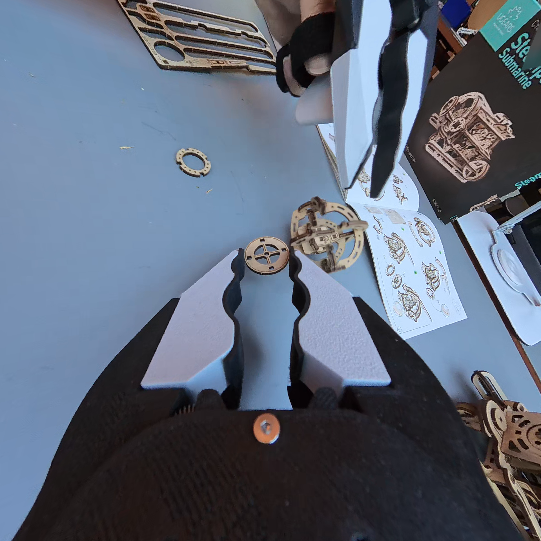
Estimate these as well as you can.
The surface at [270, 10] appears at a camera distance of 17.3 centimeters.
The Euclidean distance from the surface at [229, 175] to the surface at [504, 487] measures 32.0 centimeters.
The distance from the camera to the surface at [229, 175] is 19.1 centimeters.
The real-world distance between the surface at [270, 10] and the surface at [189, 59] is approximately 8.9 centimeters.
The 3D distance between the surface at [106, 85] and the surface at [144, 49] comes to 6.5 centimeters.
